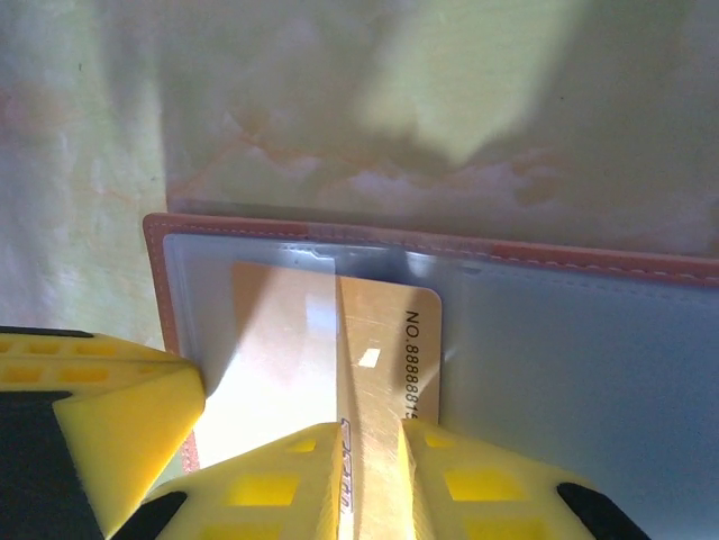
Please report the distance between the lens and the surface at (667, 63). Give it in mm. Return JSON. -> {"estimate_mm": 63}
How far is the surface at (662, 30) away from the yellow-orange credit card near (388, 326) in mm? Return JSON. -> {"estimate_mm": 69}
What's the distance to the yellow-orange credit card near (388, 326) from the camera position in mm? Return JSON. -> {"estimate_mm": 96}
Depth of the surface at (458, 257) from the viewer in mm? Return JSON. -> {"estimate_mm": 85}
